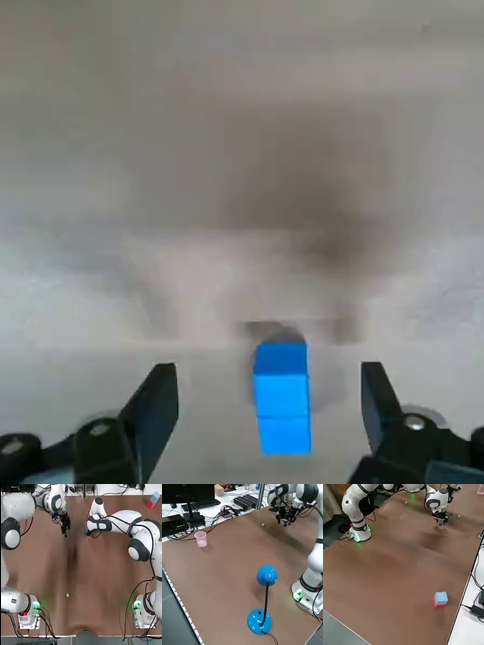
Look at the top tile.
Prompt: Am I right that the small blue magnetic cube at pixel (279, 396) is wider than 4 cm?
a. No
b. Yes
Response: a.

